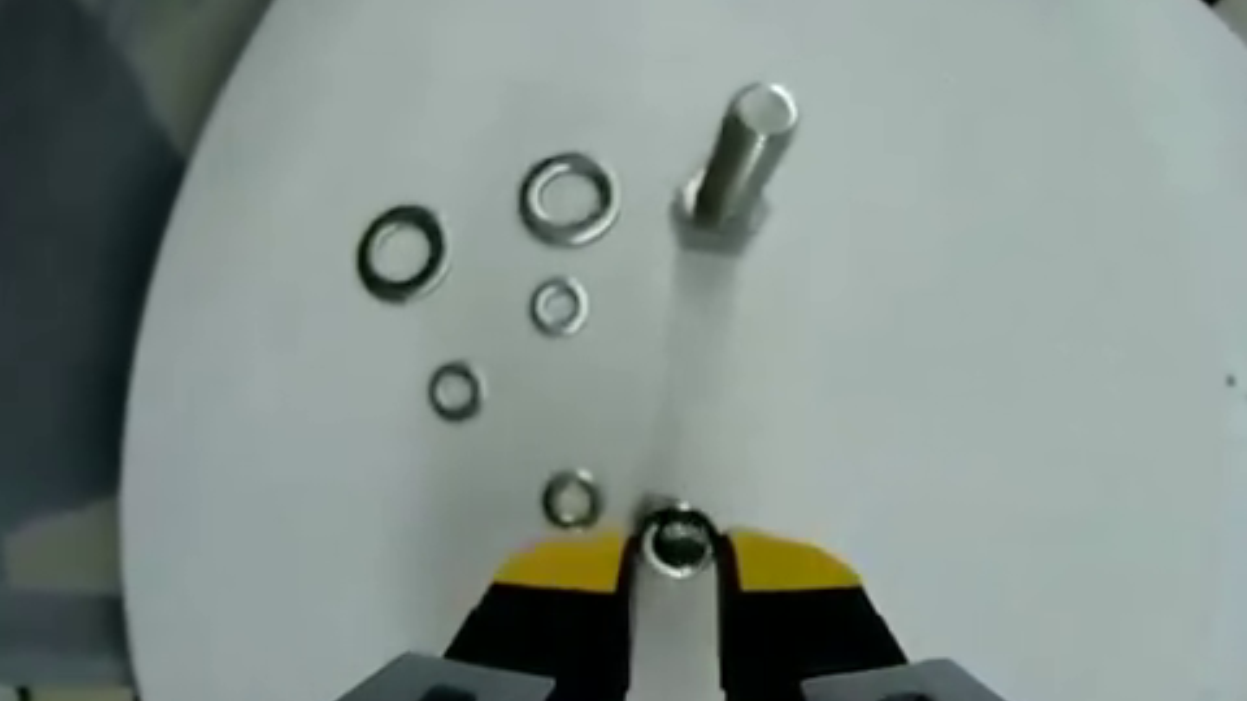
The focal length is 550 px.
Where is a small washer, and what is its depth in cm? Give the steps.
Position in the image: (572, 232)
Endpoints: (520, 199), (617, 199)
Size in pixels = 617 - 520 = 97 px
Physical size ≈ 3.4 cm
Depth = focal length * physical size / size in pixels = 550 * 3.4 / 97 = 19.3 cm
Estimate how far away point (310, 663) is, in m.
0.132
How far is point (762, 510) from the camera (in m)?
0.163
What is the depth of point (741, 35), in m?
0.217
